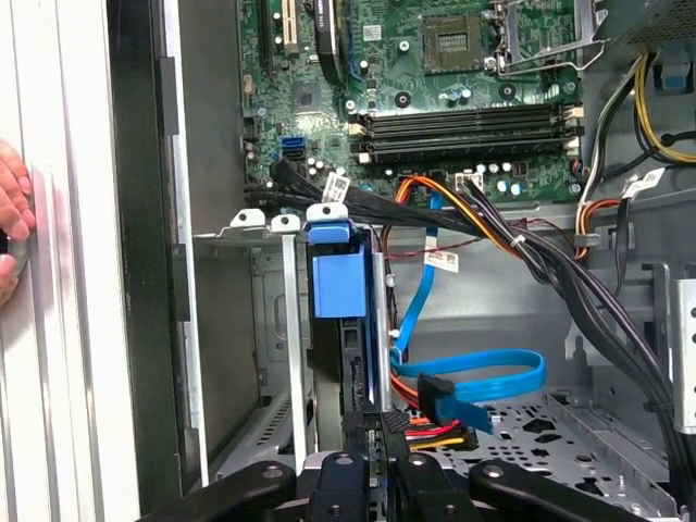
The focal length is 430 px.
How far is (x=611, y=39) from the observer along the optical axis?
0.273 meters

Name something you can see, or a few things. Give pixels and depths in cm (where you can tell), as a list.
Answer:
- drive cage (272, 327): 34.1 cm
- flat blue data cable (498, 386)
- disk (332, 272): 18.2 cm
- motherboard (457, 64): 31.1 cm

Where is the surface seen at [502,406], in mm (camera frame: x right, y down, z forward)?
(118, 105, 321)

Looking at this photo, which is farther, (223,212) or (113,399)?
(113,399)

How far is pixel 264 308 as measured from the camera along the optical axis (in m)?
0.341

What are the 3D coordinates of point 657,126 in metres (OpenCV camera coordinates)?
(0.227, -0.101, 0.311)

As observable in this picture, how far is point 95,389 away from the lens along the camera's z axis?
14.26 inches

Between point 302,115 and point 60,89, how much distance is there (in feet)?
0.708

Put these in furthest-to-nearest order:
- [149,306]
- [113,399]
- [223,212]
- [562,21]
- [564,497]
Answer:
[113,399] → [562,21] → [223,212] → [149,306] → [564,497]

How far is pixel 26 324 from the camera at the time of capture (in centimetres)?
36.7

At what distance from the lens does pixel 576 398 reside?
1.058 ft

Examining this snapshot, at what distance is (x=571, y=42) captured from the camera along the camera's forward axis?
0.304 meters

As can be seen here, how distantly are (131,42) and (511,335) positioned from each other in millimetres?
303

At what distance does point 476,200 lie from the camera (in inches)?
10.63

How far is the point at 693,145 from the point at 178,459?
0.383 m

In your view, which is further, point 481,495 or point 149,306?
point 149,306

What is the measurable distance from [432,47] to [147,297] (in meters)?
0.264

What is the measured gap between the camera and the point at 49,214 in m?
0.363
